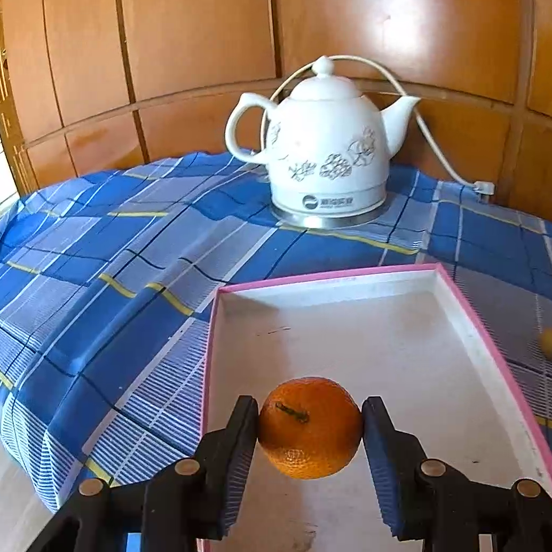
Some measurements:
how far away is the white kettle at [330, 149] from the camera in this shot
I need it in mm. Tell me briefly. -> Around 312 mm.
how far away is the small orange at [309, 424] from the camera in this shot
I need it in mm. Tell me briefly. -> Around 105 mm.
Find the true width of the small orange at [309, 424]. I need it in mm. Tell me briefly. -> 36 mm wide.
